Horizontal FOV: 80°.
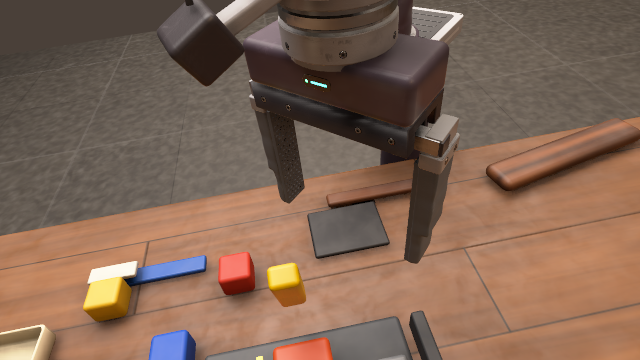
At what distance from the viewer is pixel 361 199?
0.633 meters

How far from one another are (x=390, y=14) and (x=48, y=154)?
2.561 meters

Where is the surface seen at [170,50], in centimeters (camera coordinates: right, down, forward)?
(-5.7, -4.9, 14.5)

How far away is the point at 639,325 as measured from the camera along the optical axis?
45.9cm

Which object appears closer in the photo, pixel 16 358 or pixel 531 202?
pixel 16 358

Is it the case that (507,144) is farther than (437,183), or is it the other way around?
(507,144)

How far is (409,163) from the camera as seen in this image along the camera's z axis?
704 mm

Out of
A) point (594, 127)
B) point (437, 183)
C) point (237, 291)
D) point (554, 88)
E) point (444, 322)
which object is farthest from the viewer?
point (554, 88)

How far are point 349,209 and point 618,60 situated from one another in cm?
262.6

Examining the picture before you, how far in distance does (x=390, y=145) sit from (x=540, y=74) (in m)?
2.570

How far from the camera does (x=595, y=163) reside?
0.661 meters

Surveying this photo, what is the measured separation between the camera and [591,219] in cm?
57.7

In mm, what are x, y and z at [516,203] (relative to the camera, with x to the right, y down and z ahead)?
(316, 38, 613)

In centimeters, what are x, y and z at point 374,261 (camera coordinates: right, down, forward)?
(8.0, 12.0, 55.8)

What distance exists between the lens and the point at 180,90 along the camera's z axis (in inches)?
102.16

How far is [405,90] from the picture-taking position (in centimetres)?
17.8

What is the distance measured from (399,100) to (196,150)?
6.690 feet

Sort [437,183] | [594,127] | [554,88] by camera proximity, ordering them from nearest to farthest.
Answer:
1. [437,183]
2. [594,127]
3. [554,88]

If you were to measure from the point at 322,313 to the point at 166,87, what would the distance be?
252.7cm

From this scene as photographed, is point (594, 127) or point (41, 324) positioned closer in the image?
point (41, 324)

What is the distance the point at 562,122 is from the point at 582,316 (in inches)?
72.02

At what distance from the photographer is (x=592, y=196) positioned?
60.9cm

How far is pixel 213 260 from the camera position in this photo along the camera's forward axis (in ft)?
1.922
